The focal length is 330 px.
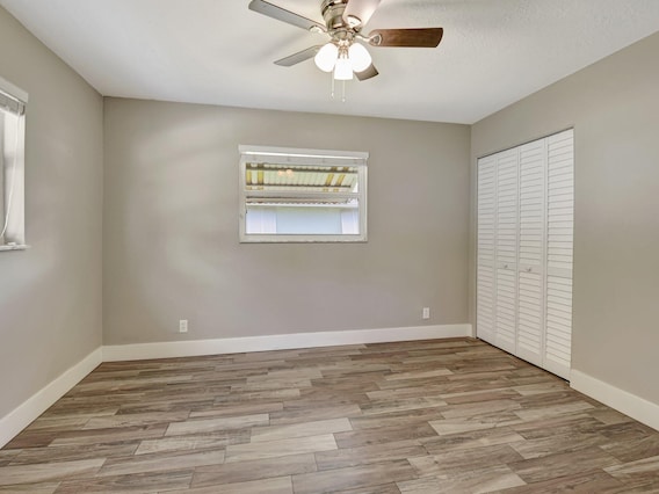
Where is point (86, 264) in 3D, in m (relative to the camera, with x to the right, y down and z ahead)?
(-2.07, 0.15, 2.84)

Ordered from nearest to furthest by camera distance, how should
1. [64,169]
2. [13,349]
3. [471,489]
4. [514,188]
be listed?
[471,489] < [13,349] < [64,169] < [514,188]

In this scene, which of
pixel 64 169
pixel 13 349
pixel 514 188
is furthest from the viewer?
pixel 514 188

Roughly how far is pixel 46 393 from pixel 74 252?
1.04m

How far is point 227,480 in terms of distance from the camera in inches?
63.6

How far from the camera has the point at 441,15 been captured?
1.92 metres

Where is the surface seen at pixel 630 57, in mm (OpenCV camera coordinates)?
(2024, -1274, 2181)

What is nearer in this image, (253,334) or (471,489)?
(471,489)

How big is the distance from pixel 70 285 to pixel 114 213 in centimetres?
80

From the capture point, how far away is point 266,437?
1.96 m

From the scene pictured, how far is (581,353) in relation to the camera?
252cm

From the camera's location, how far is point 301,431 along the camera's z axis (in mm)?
2009

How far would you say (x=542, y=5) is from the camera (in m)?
1.81

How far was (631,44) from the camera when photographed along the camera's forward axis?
2.16m

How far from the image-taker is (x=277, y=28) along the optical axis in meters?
2.05

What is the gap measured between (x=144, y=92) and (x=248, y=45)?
1.33 metres

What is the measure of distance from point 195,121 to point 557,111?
3.24 meters

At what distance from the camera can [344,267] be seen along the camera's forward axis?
357cm

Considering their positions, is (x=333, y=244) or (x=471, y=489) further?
(x=333, y=244)

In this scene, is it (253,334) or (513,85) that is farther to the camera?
(253,334)

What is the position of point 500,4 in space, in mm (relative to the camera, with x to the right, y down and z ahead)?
(949, -1346, 1808)

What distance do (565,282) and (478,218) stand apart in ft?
4.07
